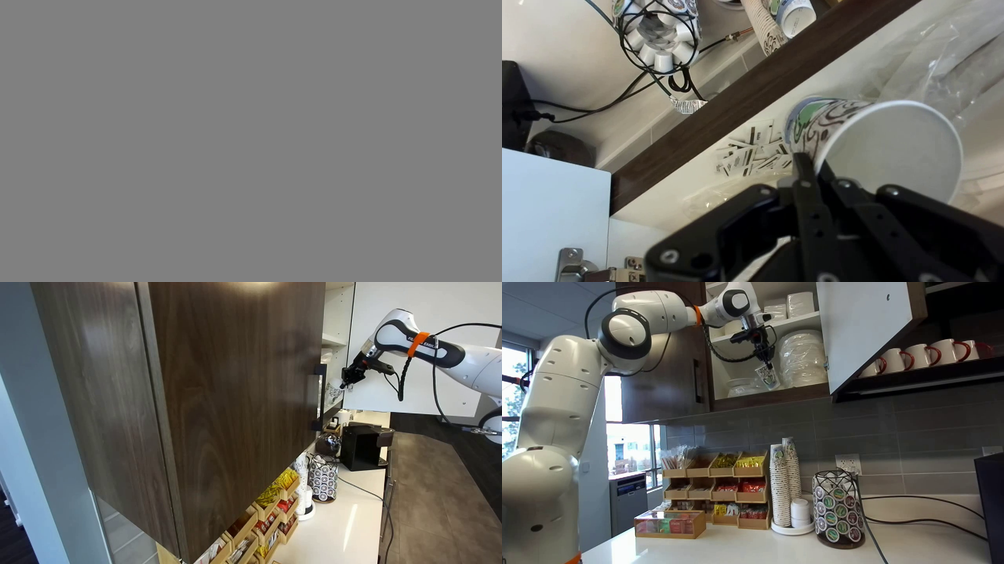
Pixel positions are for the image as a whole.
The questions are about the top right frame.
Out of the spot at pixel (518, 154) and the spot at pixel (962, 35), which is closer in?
The spot at pixel (962, 35)
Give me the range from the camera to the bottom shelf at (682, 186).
Roughly 12.4 inches
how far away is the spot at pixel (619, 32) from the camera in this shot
Roughly 23.8 inches
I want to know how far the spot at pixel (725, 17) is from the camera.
Roughly 33.8 inches
